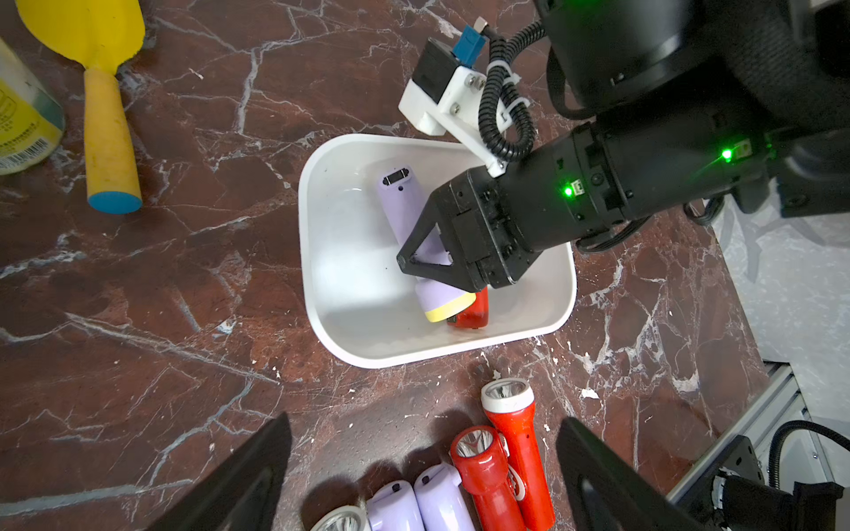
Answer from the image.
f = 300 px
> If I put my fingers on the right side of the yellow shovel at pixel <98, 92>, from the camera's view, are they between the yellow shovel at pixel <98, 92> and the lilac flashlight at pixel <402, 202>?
yes
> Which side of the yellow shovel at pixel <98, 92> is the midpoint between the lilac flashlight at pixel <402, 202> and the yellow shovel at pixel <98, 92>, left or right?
right
